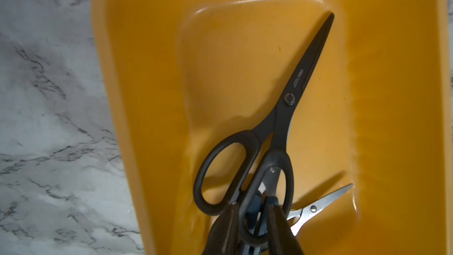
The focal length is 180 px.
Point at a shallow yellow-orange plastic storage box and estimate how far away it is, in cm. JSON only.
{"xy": [205, 24], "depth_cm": 13.2}
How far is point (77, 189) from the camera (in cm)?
13.6
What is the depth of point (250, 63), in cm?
13.9
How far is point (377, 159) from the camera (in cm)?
13.9
